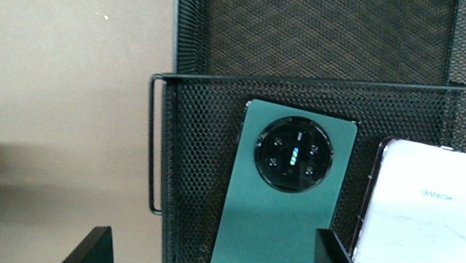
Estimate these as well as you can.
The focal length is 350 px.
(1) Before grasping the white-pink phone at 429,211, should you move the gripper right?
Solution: Yes
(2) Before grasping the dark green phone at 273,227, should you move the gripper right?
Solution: Yes
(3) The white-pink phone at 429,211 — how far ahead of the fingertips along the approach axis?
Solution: Roughly 4.5 centimetres
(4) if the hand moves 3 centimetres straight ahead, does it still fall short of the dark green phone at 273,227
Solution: Yes
